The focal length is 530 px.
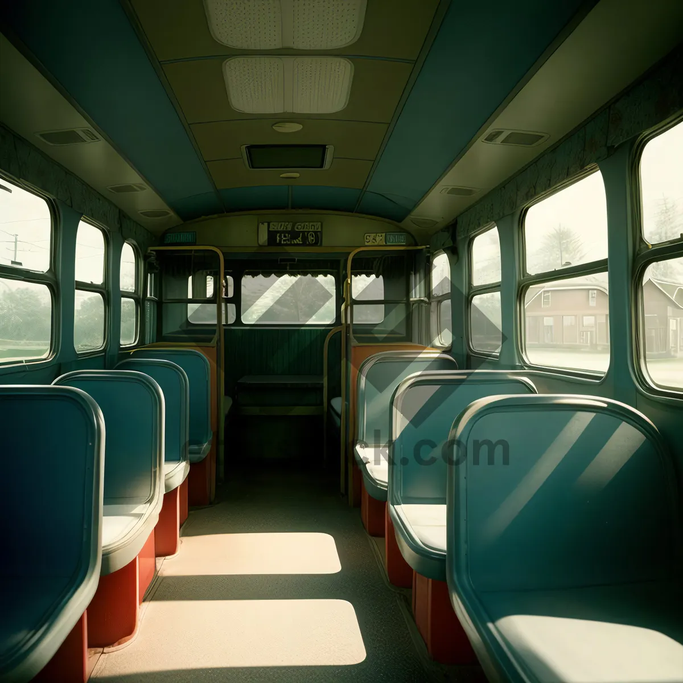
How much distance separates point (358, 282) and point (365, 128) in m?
2.51

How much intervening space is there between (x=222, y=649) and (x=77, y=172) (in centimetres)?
305

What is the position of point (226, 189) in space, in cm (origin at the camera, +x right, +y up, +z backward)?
(-99, 130, -454)

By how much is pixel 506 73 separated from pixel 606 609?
207 cm

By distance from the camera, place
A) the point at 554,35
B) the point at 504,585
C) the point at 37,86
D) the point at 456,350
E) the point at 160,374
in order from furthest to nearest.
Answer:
1. the point at 456,350
2. the point at 160,374
3. the point at 37,86
4. the point at 554,35
5. the point at 504,585

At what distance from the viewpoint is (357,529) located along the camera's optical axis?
11.6 ft

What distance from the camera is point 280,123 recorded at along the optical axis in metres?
3.15

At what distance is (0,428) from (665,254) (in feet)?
8.12

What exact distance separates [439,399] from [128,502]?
1512 millimetres

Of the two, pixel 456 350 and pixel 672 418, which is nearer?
pixel 672 418

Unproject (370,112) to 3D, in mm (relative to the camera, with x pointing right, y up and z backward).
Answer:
(162, 1260, -2920)

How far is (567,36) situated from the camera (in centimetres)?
192

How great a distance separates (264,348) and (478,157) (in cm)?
321

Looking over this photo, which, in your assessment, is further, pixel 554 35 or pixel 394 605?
pixel 394 605

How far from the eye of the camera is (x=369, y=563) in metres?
2.99

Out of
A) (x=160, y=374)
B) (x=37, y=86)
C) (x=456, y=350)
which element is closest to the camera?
(x=37, y=86)

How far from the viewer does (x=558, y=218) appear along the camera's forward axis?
121 inches

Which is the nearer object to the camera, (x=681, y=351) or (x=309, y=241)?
(x=681, y=351)

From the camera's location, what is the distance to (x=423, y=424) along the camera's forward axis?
8.23 feet

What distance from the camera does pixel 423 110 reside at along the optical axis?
9.16 feet

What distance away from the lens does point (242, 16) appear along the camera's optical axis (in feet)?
6.62

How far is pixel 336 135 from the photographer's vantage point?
3.31 m

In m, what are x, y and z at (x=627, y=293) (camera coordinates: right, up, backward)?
(1.23, 0.21, -2.28)
